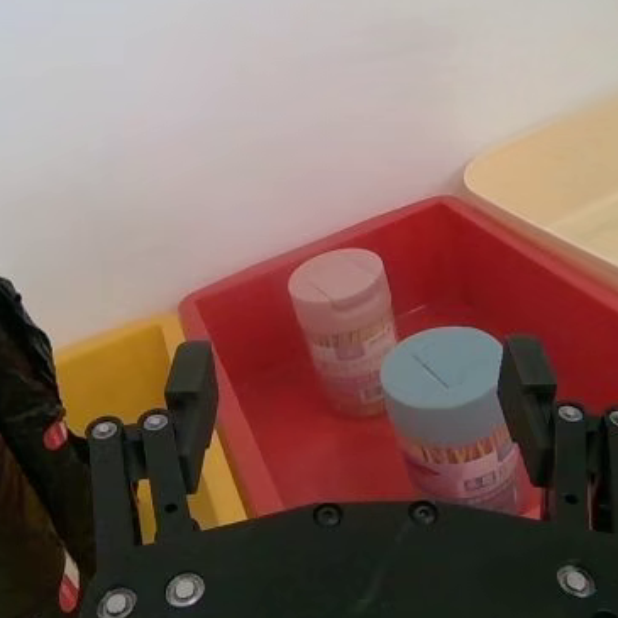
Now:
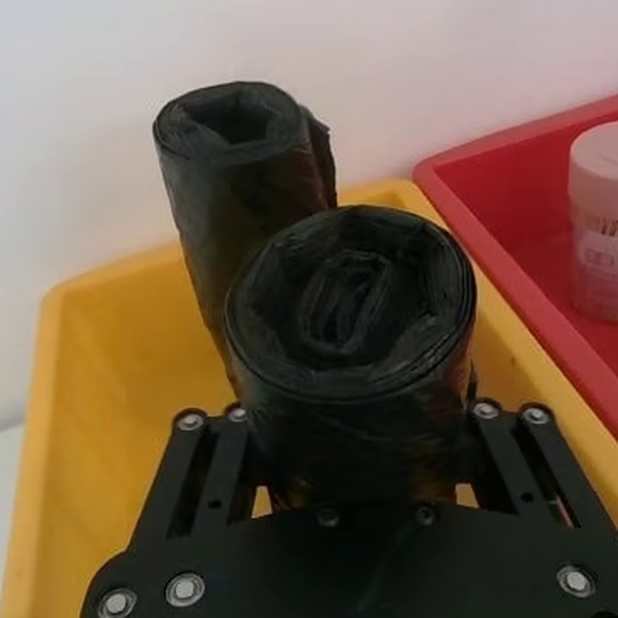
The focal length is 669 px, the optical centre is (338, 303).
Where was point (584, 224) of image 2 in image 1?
[309, 339]
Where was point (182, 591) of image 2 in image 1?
on the gripper
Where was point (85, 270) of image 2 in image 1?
out of view
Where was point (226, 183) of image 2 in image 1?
out of view
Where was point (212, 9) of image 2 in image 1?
out of view
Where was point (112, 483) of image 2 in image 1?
out of view
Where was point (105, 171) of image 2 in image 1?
out of view
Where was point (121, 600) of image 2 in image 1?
on the gripper
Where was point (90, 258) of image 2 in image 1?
out of view
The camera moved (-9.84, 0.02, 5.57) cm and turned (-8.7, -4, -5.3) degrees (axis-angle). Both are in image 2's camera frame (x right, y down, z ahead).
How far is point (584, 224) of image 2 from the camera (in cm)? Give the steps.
Same point in image 1: (309, 339)
Lens distortion: small
With the camera's turn undone = (309, 339) rotated by (8.7, 4, 5.3) degrees = (357, 237)
Disparity in x = 357 − 584 = -227 px
Pixels from centre = 357 − 338 = 19 px
Depth = (focal length × move right − pixels from centre × move ahead) ÷ disparity = (669 × (-9.84) − 19 × 5.57) ÷ (-227) = (-6582.96 − 105.83) ÷ (-227) = -6688.79 ÷ (-227) = 29.5 cm
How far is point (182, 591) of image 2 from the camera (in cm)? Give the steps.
Same point in image 1: it moves with the camera, so can't triangulate
Depth by eye ≈ 10.4 cm
